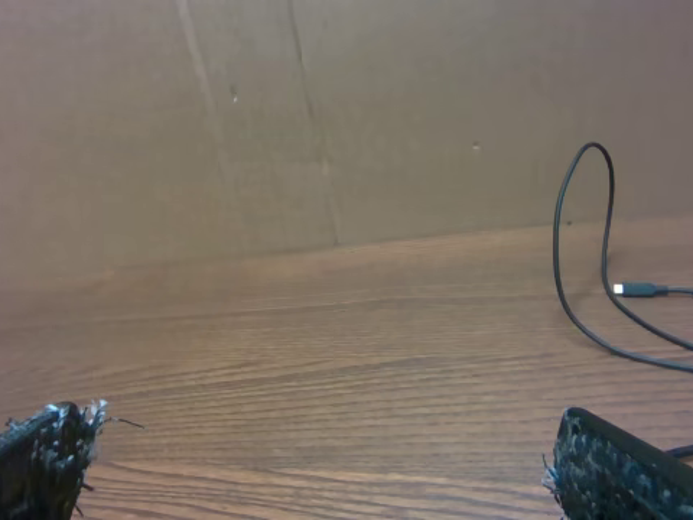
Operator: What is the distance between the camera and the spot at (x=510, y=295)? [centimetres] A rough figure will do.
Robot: From the lens, the spot at (x=510, y=295) is about 47cm away.
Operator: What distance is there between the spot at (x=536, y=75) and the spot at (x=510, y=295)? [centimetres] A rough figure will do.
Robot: The segment joining the spot at (x=536, y=75) and the spot at (x=510, y=295) has a length of 25cm.
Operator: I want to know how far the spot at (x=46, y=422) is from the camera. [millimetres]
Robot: The spot at (x=46, y=422) lies at roughly 79mm from the camera.
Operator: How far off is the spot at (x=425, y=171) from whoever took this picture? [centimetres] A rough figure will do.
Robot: The camera is separated from the spot at (x=425, y=171) by 60cm.
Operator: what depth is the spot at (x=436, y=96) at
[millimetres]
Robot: From where the picture was taken, the spot at (x=436, y=96) is about 556mm away.
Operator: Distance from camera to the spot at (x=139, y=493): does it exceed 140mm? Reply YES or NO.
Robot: YES
